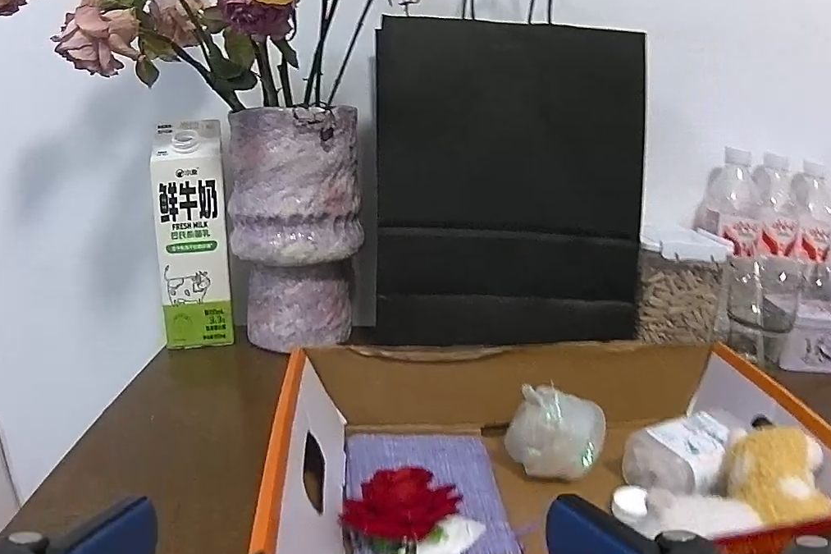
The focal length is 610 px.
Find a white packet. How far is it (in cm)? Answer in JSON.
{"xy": [675, 449], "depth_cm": 33.9}
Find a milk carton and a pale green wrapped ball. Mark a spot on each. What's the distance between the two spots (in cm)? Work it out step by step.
Milk carton: pixel (193, 235), depth ≈ 59.9 cm
Pale green wrapped ball: pixel (556, 437), depth ≈ 36.4 cm
Offset in the image plane ≈ 33.4 cm
Depth offset = 59.9 - 36.4 = 23.5 cm
Total distance = √(offset in the image plane² + depth offset²) = √(33.4² + 23.5²) = 40.8 cm
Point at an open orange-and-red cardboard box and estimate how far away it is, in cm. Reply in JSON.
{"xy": [277, 457], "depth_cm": 29.1}
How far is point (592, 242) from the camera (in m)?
0.548
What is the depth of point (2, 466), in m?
0.849
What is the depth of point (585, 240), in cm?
54.9
